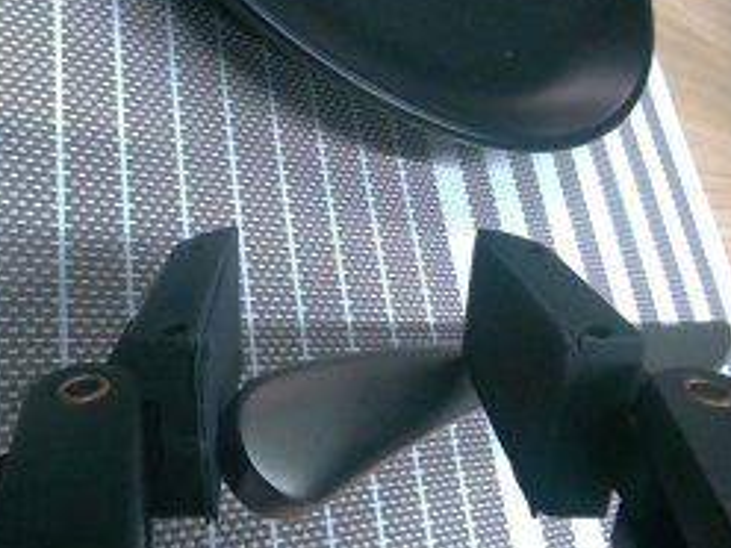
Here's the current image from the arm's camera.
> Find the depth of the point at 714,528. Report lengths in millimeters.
58
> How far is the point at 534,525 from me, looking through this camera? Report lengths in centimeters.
16.5
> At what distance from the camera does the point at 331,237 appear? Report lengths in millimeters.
156
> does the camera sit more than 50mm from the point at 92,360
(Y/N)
Y
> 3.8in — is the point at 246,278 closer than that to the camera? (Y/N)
N
